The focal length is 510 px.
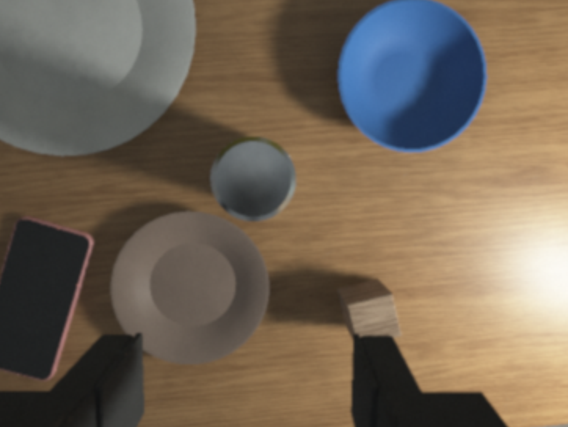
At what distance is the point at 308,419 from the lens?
0.544 meters

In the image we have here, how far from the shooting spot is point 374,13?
45.9 centimetres

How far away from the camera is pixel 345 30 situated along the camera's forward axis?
19.68 inches

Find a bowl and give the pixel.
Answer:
(411, 74)

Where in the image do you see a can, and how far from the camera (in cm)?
[253,178], 39.0 cm

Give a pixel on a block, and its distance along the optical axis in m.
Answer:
(369,310), 0.472 m

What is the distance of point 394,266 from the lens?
530 millimetres

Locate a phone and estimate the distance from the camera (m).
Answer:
(35, 299), 0.507 m

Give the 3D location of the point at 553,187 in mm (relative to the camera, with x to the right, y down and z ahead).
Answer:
(286, -27, 529)

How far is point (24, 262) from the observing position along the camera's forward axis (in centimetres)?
50.2

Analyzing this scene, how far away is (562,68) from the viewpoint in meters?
0.515

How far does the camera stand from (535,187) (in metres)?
0.528

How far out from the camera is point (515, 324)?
21.43 inches

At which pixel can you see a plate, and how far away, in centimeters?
(190, 288), 51.7 centimeters
